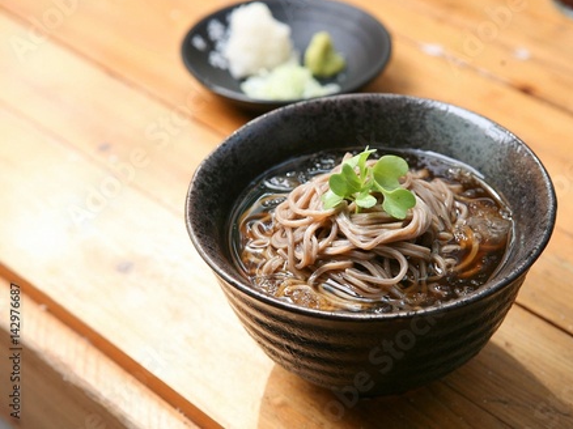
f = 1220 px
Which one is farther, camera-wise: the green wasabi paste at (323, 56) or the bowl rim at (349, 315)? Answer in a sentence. Comparing how far the green wasabi paste at (323, 56) and the bowl rim at (349, 315) are from the camera, the farther is the green wasabi paste.
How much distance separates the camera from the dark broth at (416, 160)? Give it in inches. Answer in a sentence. The camera's distance to the dark broth at (416, 160) comes out to 23.4 in.
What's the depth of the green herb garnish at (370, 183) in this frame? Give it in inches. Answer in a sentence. The green herb garnish at (370, 183) has a depth from the camera of 20.7 in.
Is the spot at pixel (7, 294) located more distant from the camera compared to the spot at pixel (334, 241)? yes
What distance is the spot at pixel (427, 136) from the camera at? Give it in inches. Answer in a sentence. The spot at pixel (427, 136) sits 23.3 in from the camera.
